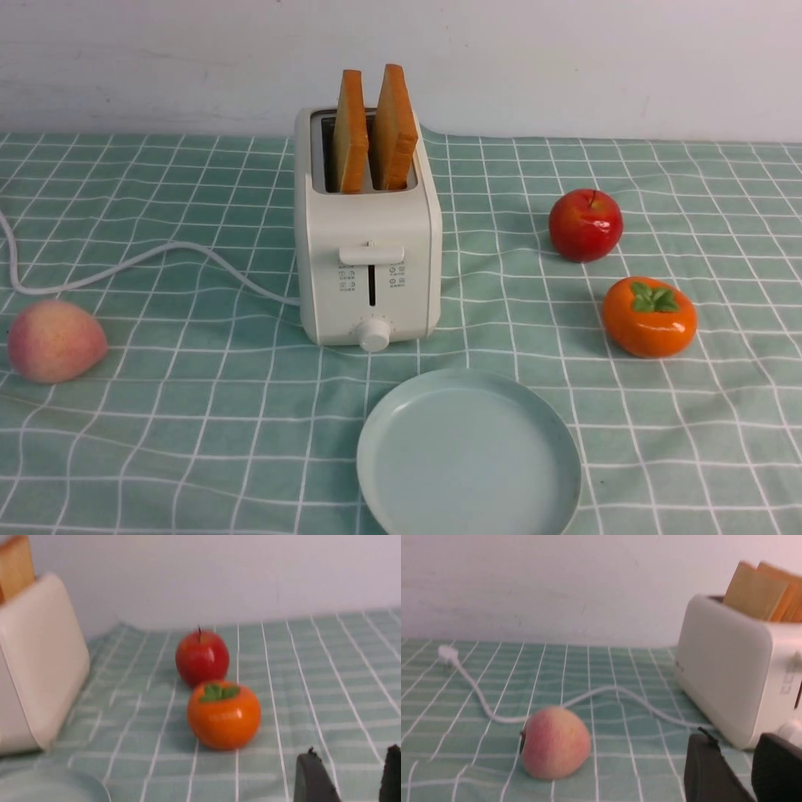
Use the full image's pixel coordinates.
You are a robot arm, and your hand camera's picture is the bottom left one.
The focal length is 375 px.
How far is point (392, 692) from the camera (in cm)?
47.1
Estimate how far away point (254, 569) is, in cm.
73.8
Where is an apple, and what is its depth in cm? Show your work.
Pixel: (202, 658)
Opposite edges: (175, 663), (227, 648)
Apparent size = √((227 − 175)² + (663 − 648)²) = 54 px
Real size ≈ 7.7 cm
Distance from the camera = focal length × real size / apparent size = 375 × 7.7 / 54 = 53.5 cm
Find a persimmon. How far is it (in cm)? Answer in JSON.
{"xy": [224, 716], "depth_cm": 39.6}
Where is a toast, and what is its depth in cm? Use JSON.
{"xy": [8, 569], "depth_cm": 45.5}
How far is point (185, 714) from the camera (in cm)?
50.5
